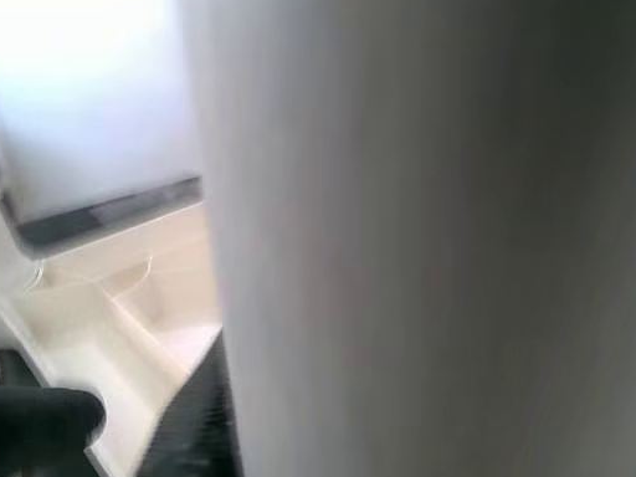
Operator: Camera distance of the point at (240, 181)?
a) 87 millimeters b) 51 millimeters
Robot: b
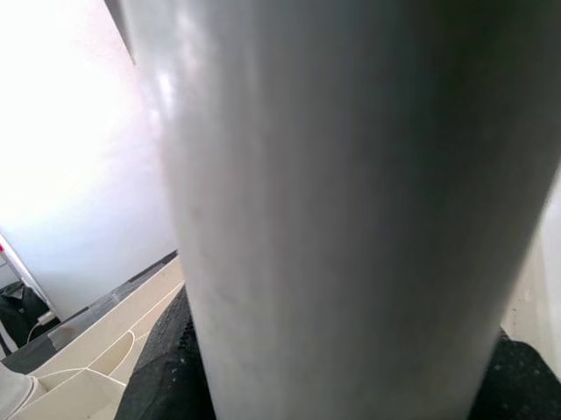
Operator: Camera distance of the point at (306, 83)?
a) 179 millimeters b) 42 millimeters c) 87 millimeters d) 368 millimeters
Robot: b
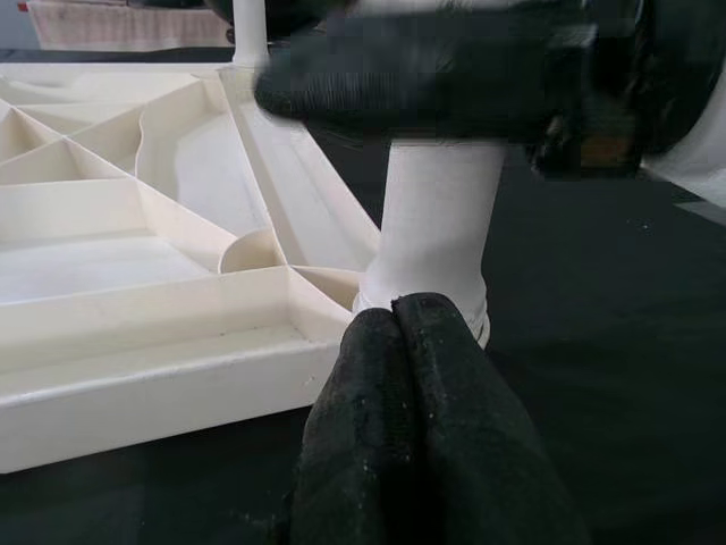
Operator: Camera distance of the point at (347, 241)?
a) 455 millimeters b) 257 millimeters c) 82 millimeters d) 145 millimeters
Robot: b
